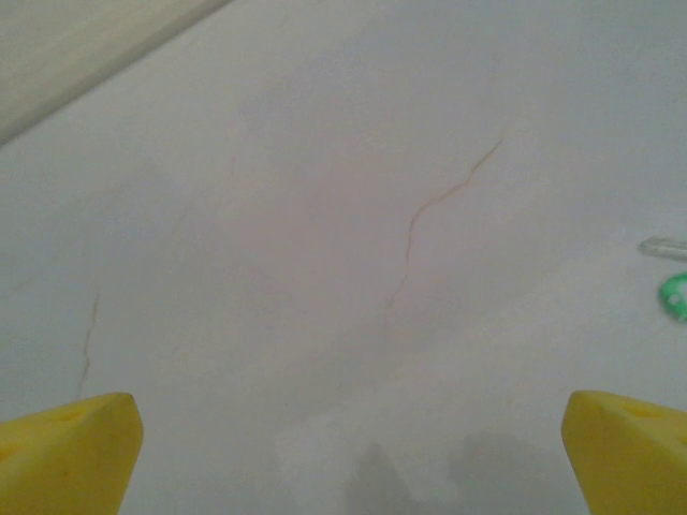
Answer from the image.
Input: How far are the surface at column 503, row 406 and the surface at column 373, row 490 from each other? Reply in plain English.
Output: It's about 0.068 m.
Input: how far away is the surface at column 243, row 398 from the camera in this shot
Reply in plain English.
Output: The depth is 0.215 m.
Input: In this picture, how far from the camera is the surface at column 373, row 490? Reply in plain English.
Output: Roughly 0.182 m.
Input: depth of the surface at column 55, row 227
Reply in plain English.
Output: Somewhere near 0.312 m.
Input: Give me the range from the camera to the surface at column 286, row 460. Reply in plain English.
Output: Roughly 0.197 m from the viewpoint.
